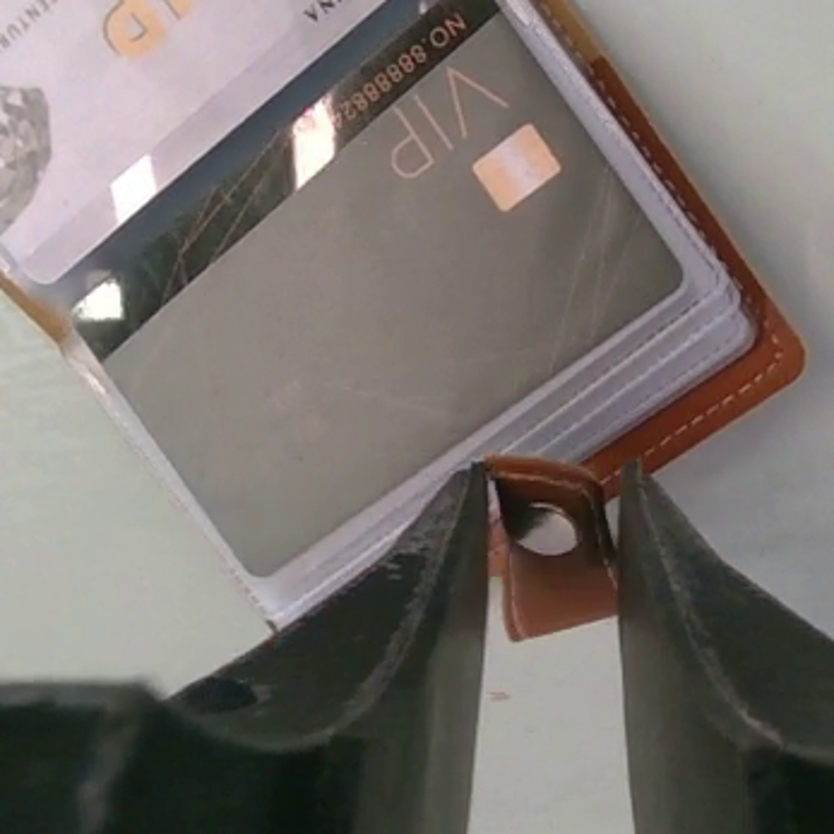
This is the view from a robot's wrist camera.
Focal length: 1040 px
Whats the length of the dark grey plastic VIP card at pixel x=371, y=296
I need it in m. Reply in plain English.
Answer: 0.086 m end to end.
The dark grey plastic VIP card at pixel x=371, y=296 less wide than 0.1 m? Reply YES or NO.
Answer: YES
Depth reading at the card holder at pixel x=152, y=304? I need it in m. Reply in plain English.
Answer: That's 0.163 m.
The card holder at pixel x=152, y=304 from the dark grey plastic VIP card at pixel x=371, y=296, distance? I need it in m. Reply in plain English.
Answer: Straight line: 0.036 m.
